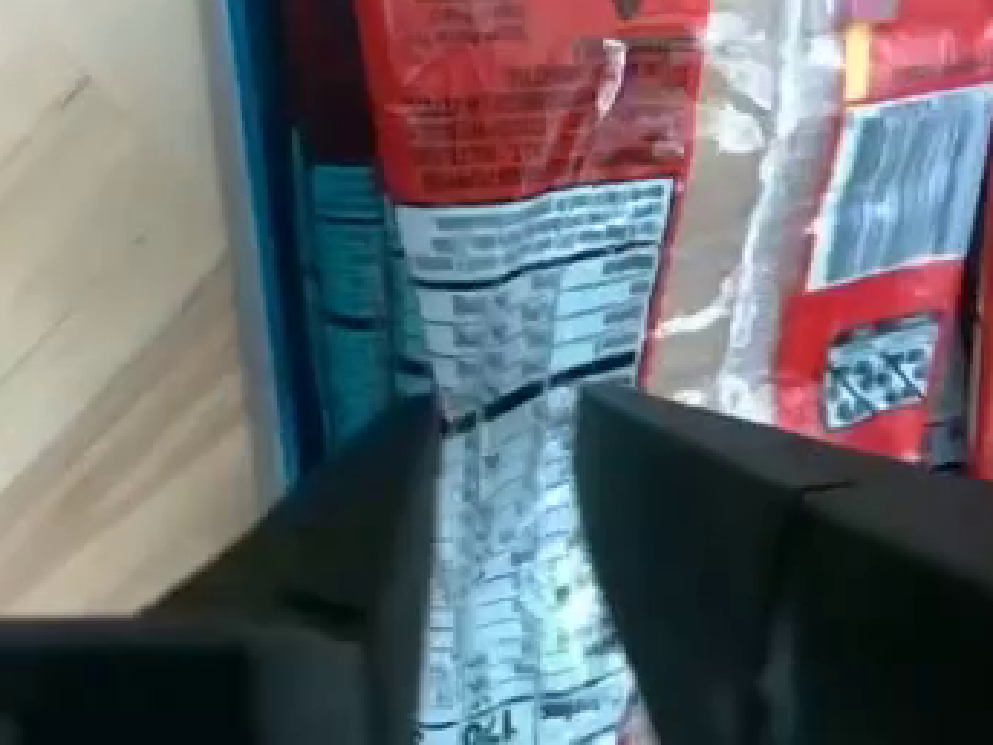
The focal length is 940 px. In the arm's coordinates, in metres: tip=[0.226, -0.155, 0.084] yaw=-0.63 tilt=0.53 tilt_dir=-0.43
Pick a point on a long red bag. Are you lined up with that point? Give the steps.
Long red bag: at (526, 30)
Going straight down, the gripper lands at: (262, 284)
Offset right in the image: about 0.012 m
Offset up in the image: about 0.046 m
Image right, in the arm's axes = (cos(yaw), sin(yaw)) = (cos(-0.63), sin(-0.63)) = (0.808, -0.589)
Image up, in the arm's axes = (-sin(yaw), cos(yaw)) = (0.589, 0.808)
Move = offset right * image right + offset up * image up = 0.012 * (0.808, -0.589) + 0.046 * (0.589, 0.808) = (0.037, 0.030) m
Goal = tip + move = (0.226, -0.155) + (0.037, 0.030) = (0.263, -0.125) m
Length of the move = sqrt(0.037^2 + 0.030^2) = 0.048 m
Lined up (within 0.02 m)? 0.048 >= 0.02, so no
